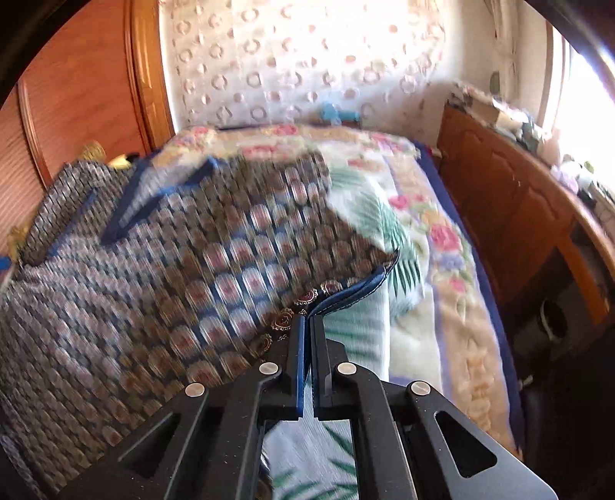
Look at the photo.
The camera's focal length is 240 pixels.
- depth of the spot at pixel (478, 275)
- 536 mm from the camera.
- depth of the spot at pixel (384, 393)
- 63 mm from the camera.
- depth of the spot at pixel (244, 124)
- 1806 mm from the camera.
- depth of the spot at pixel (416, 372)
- 372 mm from the camera.
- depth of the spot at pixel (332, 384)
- 73 mm from the camera.
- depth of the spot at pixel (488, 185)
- 1012 mm from the camera.
